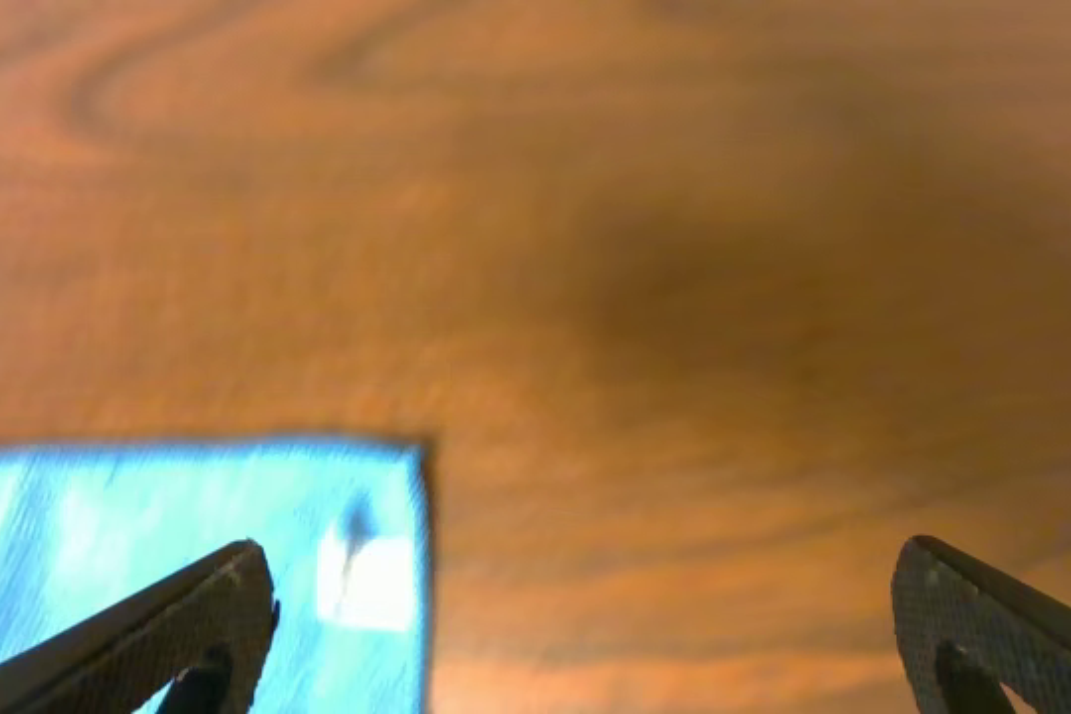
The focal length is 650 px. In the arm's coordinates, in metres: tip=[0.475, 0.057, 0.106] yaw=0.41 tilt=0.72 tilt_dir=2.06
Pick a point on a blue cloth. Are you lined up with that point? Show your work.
Blue cloth: pixel (78, 522)
Where the gripper would land if lowered straight down: (598, 566)
Error right in the picture ≈ -0.177 m
Error up in the picture ≈ 0.012 m
Picture right, in the arm's axes = (cos(yaw), sin(yaw)) = (cos(0.41), sin(0.41)) = (0.917, 0.399)
Picture up, in the arm's axes = (-sin(yaw), cos(yaw)) = (-0.399, 0.917)
Move = error right * picture right + error up * picture up = -0.177 * (0.917, 0.399) + 0.012 * (-0.399, 0.917) = (-0.167, -0.060) m
Target = tip + move = (0.475, 0.057) + (-0.167, -0.060) = (0.308, -0.003) m
Distance to move = sqrt((-0.167)^2 + (-0.060)^2) = 0.177 m
Lined up (within 0.02 m)? 0.177 >= 0.02, so no
